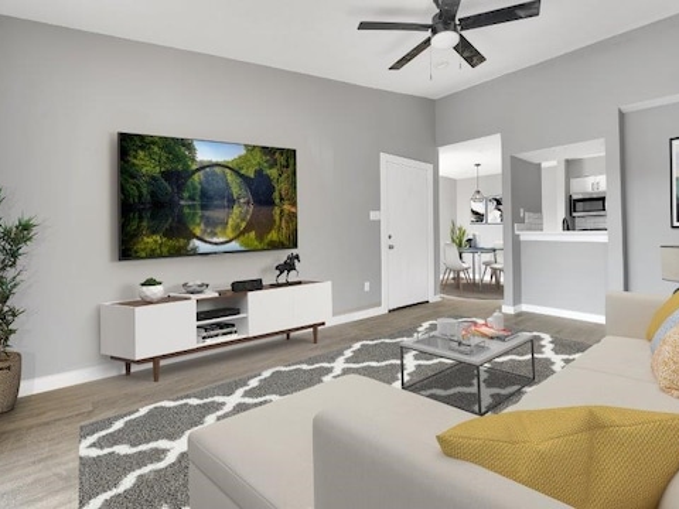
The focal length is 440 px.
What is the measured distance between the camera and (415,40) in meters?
4.15

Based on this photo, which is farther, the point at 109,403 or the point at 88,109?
the point at 88,109

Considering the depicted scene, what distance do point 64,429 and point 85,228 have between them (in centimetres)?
159

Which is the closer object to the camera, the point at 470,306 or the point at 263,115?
the point at 263,115

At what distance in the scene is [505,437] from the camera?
2.59 feet

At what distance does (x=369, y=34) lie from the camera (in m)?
3.97

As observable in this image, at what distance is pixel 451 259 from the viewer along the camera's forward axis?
757 centimetres

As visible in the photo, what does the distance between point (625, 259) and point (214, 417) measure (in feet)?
13.7

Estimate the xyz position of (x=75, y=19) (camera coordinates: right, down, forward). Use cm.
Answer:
(-198, -178, 350)

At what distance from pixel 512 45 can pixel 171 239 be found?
12.3 ft

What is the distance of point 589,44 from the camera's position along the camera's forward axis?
14.1 ft

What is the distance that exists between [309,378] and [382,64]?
3.34 meters

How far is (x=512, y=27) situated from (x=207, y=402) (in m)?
4.02

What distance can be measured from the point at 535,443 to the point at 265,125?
4300 mm

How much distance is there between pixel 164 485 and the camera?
1.98 meters

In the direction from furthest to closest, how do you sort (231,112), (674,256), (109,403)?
(231,112)
(109,403)
(674,256)

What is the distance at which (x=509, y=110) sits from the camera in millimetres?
5151

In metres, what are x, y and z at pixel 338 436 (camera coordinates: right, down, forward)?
(0.00, 0.40, 0.97)

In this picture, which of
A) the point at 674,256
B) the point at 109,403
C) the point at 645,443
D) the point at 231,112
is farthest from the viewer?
the point at 231,112

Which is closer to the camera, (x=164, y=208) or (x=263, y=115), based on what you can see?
(x=164, y=208)

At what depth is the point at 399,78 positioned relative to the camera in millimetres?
5138

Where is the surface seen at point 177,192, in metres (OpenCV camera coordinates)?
(-1.37, -0.53, 3.87)

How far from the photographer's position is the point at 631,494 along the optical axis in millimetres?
733
